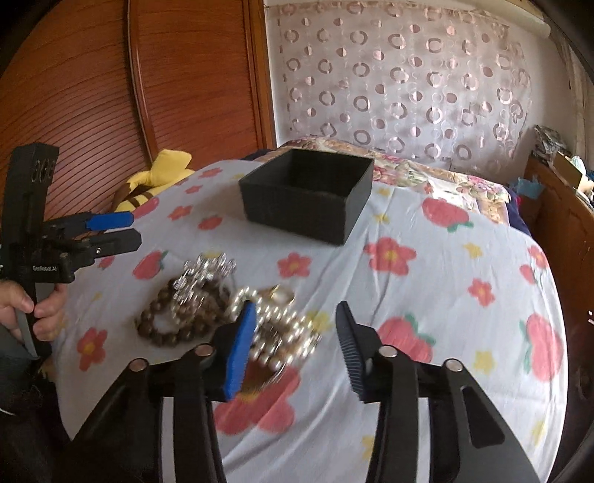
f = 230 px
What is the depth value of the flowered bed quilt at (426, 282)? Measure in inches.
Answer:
7.5 in
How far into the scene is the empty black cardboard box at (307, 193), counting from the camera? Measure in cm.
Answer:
21.2 cm
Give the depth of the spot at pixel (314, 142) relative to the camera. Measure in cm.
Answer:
126.5 cm
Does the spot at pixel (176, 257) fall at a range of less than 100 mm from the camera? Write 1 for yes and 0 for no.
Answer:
0
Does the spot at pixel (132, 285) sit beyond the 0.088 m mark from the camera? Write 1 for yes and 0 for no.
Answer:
1
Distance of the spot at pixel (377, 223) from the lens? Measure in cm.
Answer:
26.2 cm
